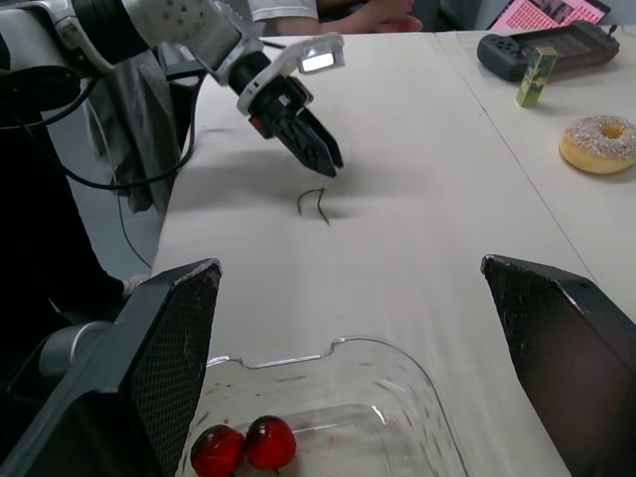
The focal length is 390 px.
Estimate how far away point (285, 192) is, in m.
0.41
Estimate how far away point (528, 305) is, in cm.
8.1
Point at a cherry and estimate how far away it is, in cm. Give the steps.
Position in the image: (217, 449)
Edge pixels: (191, 450), (242, 450)
Span in pixels = 242 - 191 = 51 px
True span: about 3.0 cm
Depth = focal length * true span / span in pixels = 390 * 3.0 / 51 = 22.9 cm
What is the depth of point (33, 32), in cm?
30.4
